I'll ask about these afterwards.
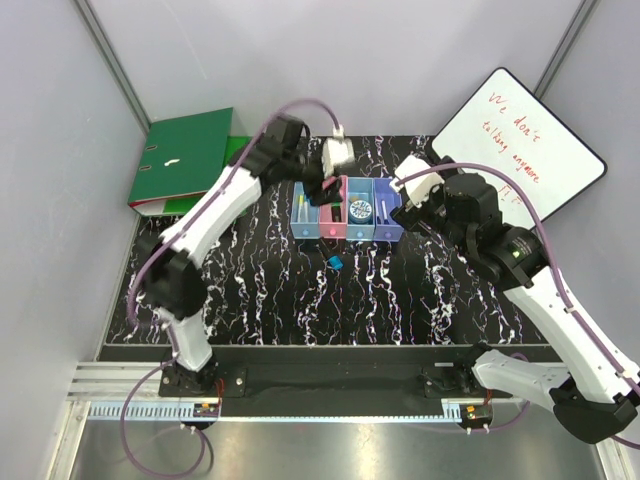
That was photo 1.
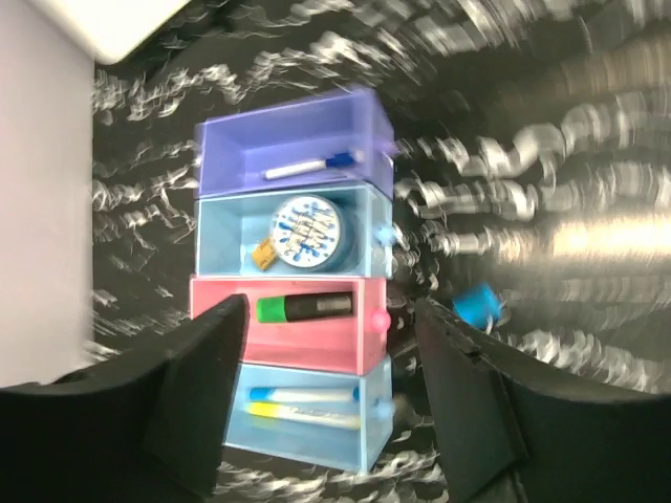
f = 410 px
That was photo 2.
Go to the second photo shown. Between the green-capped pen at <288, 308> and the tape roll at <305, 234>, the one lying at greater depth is the green-capped pen.
